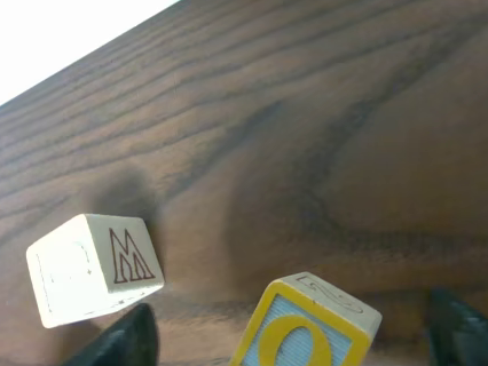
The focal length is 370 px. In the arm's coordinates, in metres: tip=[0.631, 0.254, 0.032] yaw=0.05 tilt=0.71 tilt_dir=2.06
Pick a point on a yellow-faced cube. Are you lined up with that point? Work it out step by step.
Yellow-faced cube: at (312, 327)
Where the gripper would land if lowered vertically: (278, 329)
Gap right in the image ≈ 0.009 m
Gap up in the image ≈ 0.001 m
Image right, in the arm's axes = (cos(yaw), sin(yaw)) = (cos(0.05), sin(0.05)) = (0.999, 0.050)
Image up, in the arm's axes = (-sin(yaw), cos(yaw)) = (-0.050, 0.999)
Move = gap right * image right + gap up * image up = 0.009 * (0.999, 0.050) + 0.001 * (-0.050, 0.999) = (0.009, 0.001) m
New position = tip + move = (0.631, 0.254) + (0.009, 0.001) = (0.640, 0.255) m
Distance to move = sqrt(0.009^2 + 0.001^2) = 0.009 m
Lined up (within 0.02 m)? 0.009 < 0.02, so yes
